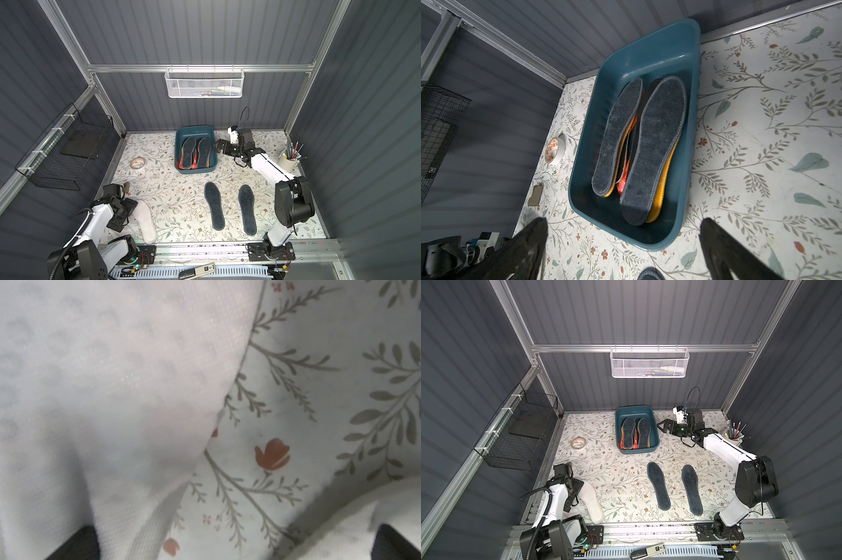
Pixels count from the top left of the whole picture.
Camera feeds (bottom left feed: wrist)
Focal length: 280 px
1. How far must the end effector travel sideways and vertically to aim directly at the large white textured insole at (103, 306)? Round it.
left 3 cm, then up 7 cm
